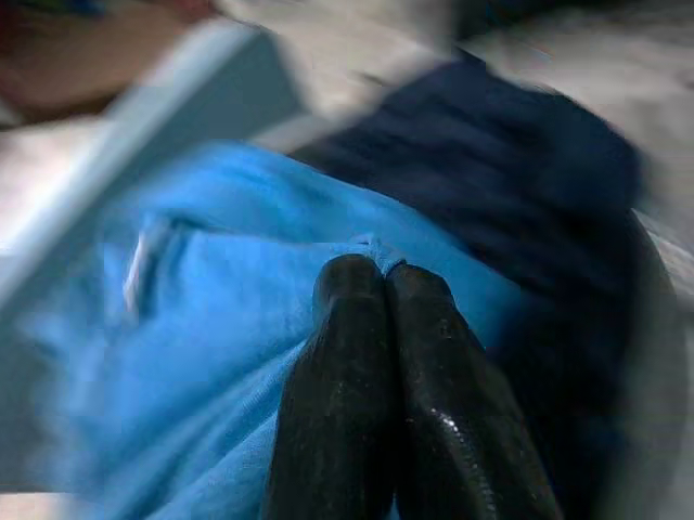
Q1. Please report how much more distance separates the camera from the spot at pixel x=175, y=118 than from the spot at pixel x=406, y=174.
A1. Approx. 0.054 m.

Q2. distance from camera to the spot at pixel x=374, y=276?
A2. Approx. 0.087 m.

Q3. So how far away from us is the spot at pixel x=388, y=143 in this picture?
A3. Approx. 0.268 m.

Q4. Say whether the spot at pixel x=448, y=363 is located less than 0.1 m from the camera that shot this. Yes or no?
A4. Yes.

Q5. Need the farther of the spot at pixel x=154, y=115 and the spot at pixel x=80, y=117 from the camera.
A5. The spot at pixel x=80, y=117.

